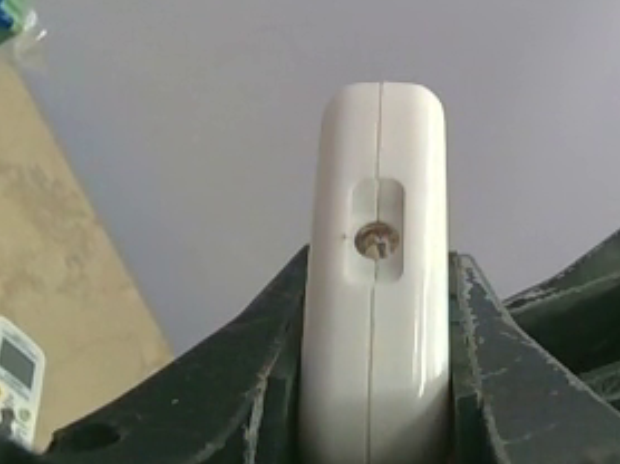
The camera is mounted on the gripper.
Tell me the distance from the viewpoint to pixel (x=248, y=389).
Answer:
Roughly 9.2 cm from the viewpoint.
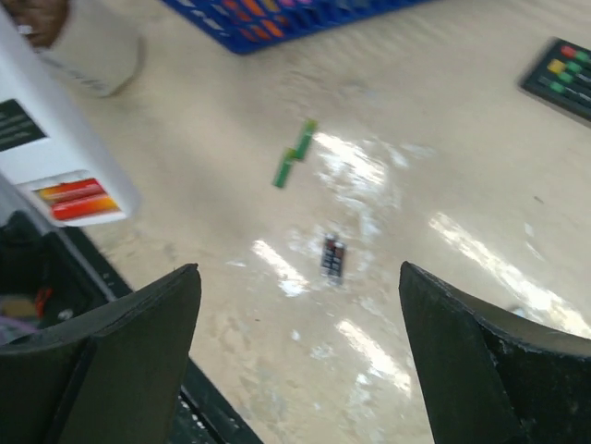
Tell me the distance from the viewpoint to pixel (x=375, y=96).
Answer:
Roughly 36.6 cm from the viewpoint.
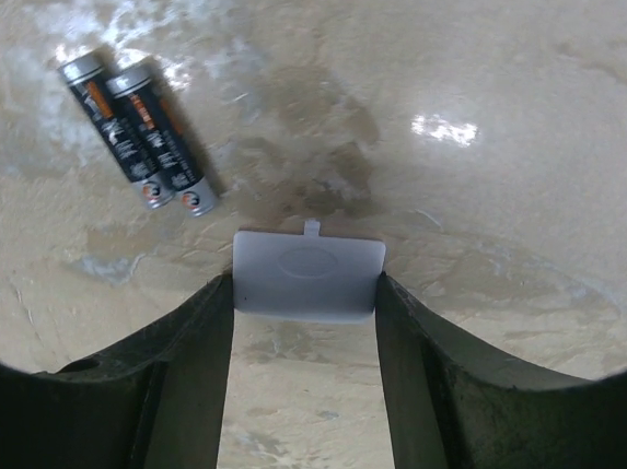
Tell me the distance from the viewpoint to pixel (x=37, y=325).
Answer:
Roughly 16.3 cm from the viewpoint.
